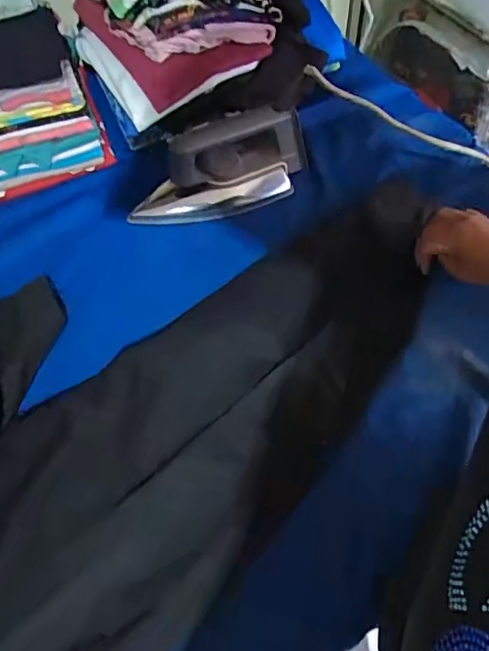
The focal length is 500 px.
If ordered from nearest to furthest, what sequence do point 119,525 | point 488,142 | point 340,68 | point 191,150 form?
1. point 119,525
2. point 191,150
3. point 340,68
4. point 488,142

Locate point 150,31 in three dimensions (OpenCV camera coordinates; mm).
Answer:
(-112, -352, 582)

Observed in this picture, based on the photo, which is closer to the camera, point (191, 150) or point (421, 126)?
point (191, 150)

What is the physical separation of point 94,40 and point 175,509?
58.8cm

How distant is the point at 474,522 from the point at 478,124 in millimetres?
784

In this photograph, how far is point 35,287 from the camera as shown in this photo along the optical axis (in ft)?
1.76

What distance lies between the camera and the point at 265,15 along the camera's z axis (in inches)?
23.53

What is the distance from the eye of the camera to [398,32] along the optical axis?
34.10 inches

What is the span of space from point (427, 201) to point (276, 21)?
30.1cm

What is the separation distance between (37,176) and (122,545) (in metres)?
0.43

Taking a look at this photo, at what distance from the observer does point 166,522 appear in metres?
0.43

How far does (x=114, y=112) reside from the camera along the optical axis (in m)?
0.67

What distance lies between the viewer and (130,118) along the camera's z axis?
0.63 metres

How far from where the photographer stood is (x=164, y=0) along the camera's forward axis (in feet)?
1.85

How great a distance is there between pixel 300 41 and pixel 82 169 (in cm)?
33.0

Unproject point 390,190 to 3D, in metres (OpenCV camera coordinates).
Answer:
(0.196, -0.181, 0.654)

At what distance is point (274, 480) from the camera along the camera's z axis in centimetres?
45.0

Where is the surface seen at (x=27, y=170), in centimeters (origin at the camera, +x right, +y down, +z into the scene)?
(-26.1, -18.7, 60.5)

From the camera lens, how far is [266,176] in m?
0.61

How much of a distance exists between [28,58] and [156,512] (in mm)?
559

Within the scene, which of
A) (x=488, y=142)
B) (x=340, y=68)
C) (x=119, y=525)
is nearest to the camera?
(x=119, y=525)
